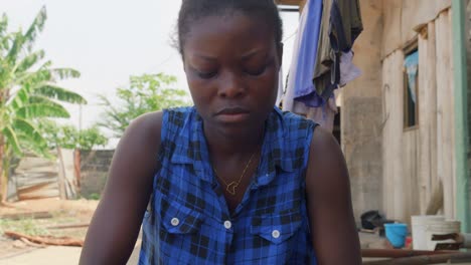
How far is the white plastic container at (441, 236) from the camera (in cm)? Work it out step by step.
Edges: (426, 234), (460, 234)
Actual size ~ 20.4 cm
Apparent size = 460 - 426 = 34 px
Focal length ~ 530 px
Depth = focal length * actual size / apparent size = 530 * 20.4 / 34 = 318.0 cm
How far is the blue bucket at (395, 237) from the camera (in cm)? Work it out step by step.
Edges: (395, 222), (395, 248)
Actual size ~ 21.1 cm
Apparent size = 248 - 222 = 26 px
Depth = focal length * actual size / apparent size = 530 * 21.1 / 26 = 430.1 cm
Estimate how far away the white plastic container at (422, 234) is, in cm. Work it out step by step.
Edges: (427, 215), (427, 249)
Actual size ~ 23.1 cm
Apparent size = 249 - 215 = 34 px
Depth = focal length * actual size / apparent size = 530 * 23.1 / 34 = 360.1 cm
